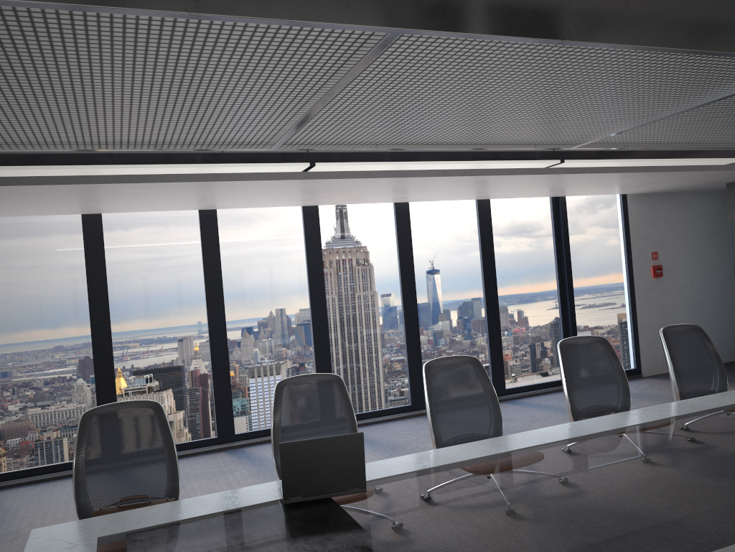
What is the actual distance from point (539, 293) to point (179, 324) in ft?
15.0

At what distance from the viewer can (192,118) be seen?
2.28 meters

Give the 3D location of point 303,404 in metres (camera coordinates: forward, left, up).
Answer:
(3.57, 0.36, -0.72)

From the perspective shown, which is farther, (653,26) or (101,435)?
(101,435)

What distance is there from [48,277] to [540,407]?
5.55 meters

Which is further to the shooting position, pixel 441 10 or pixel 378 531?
pixel 378 531

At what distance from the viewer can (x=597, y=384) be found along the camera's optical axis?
428 cm

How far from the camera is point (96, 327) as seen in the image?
6402 millimetres

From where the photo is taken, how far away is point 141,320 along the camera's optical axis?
6.57 metres

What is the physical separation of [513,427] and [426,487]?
4.14 m

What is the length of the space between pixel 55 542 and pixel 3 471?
4.27 meters

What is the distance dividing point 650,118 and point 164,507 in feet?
9.17

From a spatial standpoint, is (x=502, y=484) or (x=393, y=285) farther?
(x=393, y=285)

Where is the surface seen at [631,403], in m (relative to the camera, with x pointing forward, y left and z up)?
(7.34, -3.05, -1.47)

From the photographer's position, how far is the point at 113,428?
3152 millimetres

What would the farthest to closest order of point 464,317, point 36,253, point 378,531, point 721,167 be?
point 464,317 > point 721,167 > point 36,253 > point 378,531

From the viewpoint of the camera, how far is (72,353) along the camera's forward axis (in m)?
6.33

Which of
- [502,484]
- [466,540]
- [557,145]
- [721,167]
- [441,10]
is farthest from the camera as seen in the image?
[721,167]

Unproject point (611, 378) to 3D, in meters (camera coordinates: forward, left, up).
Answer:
(4.31, -1.66, -0.69)

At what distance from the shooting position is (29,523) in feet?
16.3

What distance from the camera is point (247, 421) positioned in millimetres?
6941

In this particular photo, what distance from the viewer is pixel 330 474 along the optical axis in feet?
9.04

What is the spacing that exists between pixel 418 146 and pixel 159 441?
1.95 m
